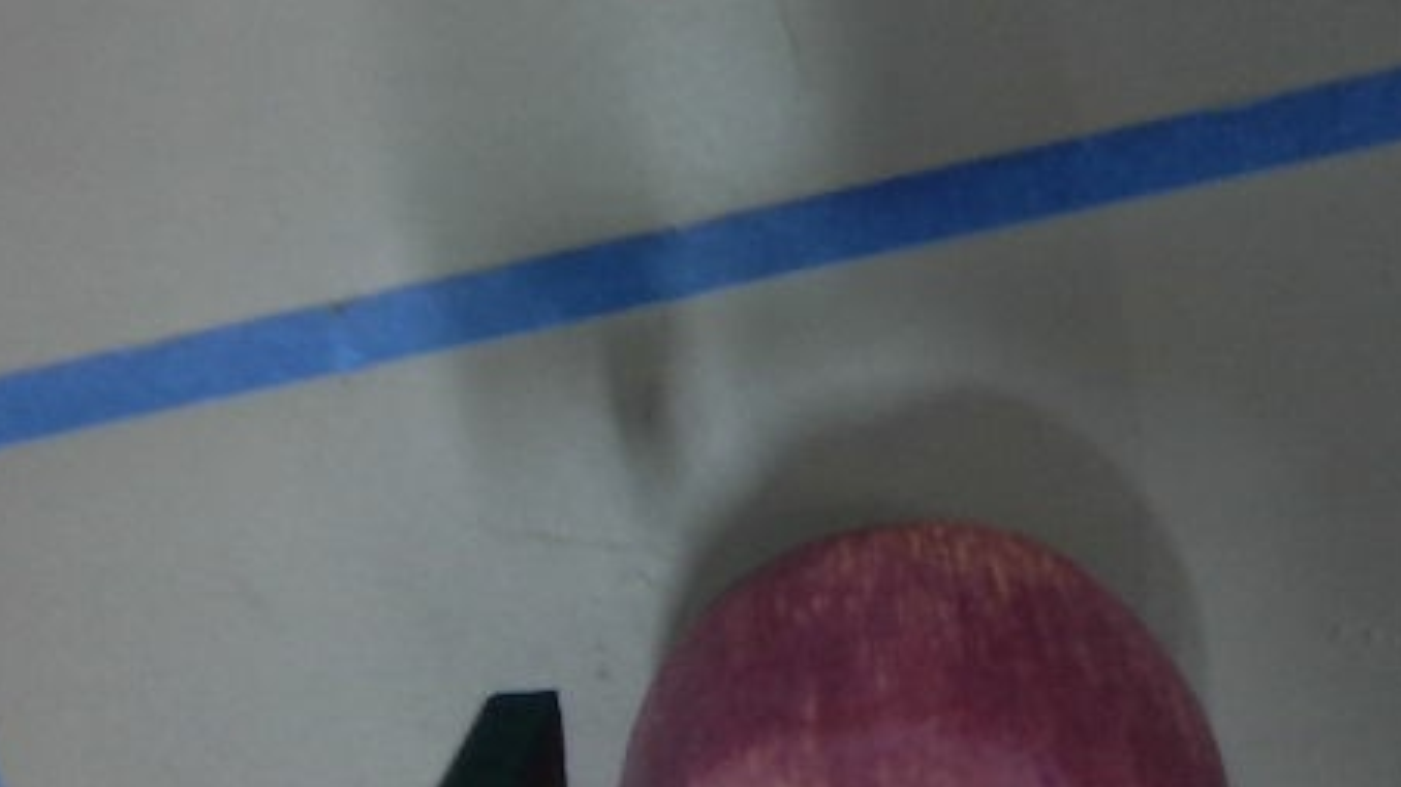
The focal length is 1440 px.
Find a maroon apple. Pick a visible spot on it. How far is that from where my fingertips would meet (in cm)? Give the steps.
Where the fingertips would meet: pixel (993, 716), depth ≈ 16.0 cm
Maroon apple: pixel (919, 735), depth ≈ 14.5 cm
Ahead = object depth − fingertip depth = 14.5 − 16.0 = -1.5 cm
Right of the fingertips ≈ -0.9 cm
Down from the fingertips ≈ -0.3 cm
Straight-line distance = √(ahead² + right² + down²) = √((-1.5)² + (-0.9)² + (-0.3)²) = 1.8 cm
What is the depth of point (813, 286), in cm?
19.1
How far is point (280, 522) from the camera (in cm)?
19.6
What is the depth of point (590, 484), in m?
0.20
